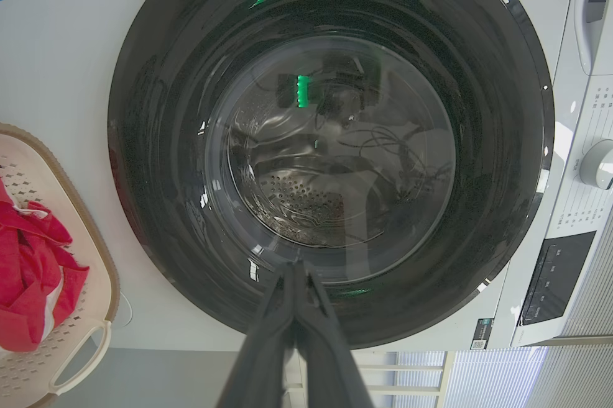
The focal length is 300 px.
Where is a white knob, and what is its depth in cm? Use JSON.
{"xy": [606, 163], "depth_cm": 29.6}
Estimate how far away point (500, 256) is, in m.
0.33
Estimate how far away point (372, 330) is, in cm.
38.3
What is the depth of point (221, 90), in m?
0.30
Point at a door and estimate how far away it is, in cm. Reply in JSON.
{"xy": [166, 185], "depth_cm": 32.6}
